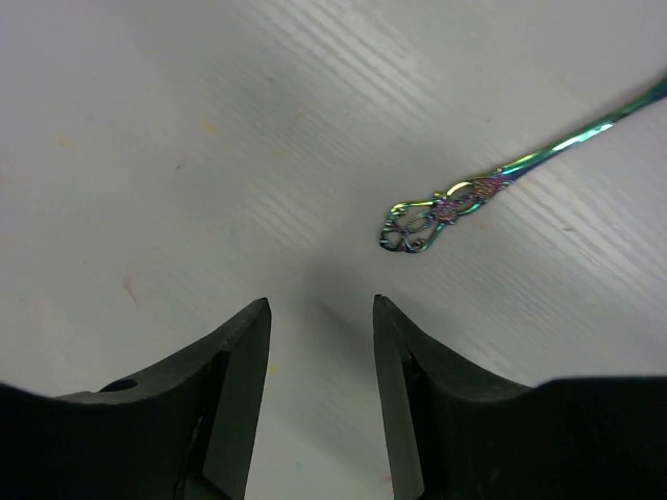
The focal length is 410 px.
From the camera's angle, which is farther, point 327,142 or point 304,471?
point 304,471

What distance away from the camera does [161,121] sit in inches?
6.52

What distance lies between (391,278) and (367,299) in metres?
0.013

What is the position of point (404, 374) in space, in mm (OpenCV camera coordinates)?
(14, 25, 86)

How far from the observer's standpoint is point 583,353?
155 mm

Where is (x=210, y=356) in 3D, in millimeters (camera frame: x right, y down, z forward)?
(-28, 23, 91)

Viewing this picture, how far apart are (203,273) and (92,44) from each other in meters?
0.102

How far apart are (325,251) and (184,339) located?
81 millimetres

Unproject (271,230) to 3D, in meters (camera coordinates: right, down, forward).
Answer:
(-0.026, -0.009, 0.168)

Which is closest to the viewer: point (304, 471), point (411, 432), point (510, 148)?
point (411, 432)

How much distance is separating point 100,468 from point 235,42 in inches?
5.76

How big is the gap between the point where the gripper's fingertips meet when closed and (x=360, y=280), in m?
0.024

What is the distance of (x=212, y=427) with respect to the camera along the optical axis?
80mm

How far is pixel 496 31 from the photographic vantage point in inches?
5.27

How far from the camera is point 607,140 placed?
0.135m

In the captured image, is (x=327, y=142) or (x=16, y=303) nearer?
(x=327, y=142)

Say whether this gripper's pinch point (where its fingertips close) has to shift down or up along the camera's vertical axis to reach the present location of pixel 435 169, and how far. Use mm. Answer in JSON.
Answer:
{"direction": "up", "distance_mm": 49}

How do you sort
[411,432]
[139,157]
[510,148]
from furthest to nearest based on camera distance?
[139,157]
[510,148]
[411,432]

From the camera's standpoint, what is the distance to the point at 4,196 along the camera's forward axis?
0.190m

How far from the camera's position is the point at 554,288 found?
0.496 feet

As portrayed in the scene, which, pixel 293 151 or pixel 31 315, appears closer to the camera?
pixel 293 151

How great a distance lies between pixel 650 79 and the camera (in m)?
0.129

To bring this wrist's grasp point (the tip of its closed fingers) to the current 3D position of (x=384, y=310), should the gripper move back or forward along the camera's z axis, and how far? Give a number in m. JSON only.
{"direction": "back", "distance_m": 0.021}

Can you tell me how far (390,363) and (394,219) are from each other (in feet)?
0.208

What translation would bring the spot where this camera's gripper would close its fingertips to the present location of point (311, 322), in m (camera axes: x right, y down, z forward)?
(-0.005, 0.010, 0.026)

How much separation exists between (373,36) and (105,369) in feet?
0.643

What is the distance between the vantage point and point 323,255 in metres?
0.166
